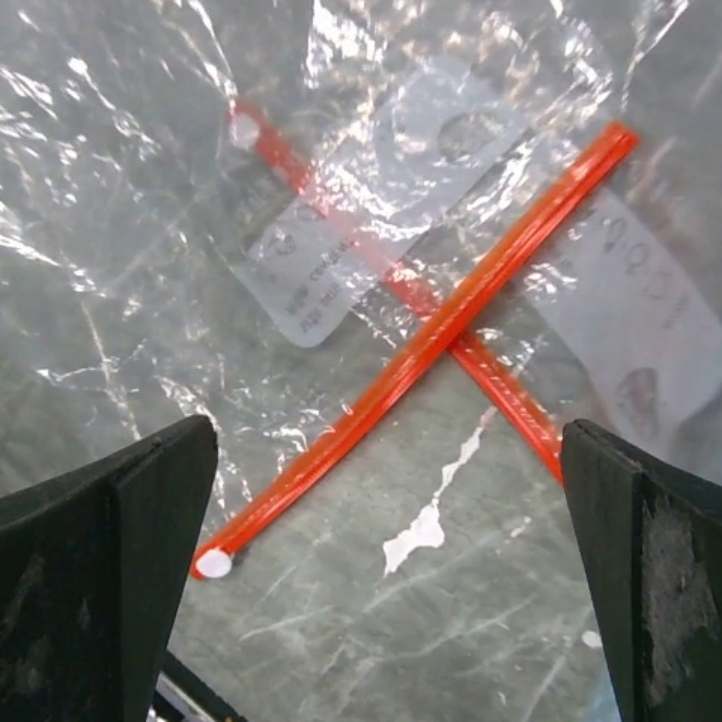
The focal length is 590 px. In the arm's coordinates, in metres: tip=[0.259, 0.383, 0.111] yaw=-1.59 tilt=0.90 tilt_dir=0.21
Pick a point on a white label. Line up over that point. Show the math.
White label: pixel (611, 289)
Spot straight below the gripper: (469, 395)
Offset right in the image ≈ 0.056 m
Offset up in the image ≈ 0.043 m
Image right, in the arm's axes = (cos(yaw), sin(yaw)) = (cos(-1.59), sin(-1.59)) = (-0.019, -1.000)
Image up, in the arm's axes = (-sin(yaw), cos(yaw)) = (1.000, -0.019)
Move = offset right * image right + offset up * image up = 0.056 * (-0.019, -1.000) + 0.043 * (1.000, -0.019) = (0.042, -0.057) m
New position = tip + move = (0.259, 0.383) + (0.042, -0.057) = (0.301, 0.326) m
Distance to move = sqrt(0.042^2 + (-0.057)^2) = 0.071 m
Lined up to begin with (within 0.02 m)? 0.071 >= 0.02, so no
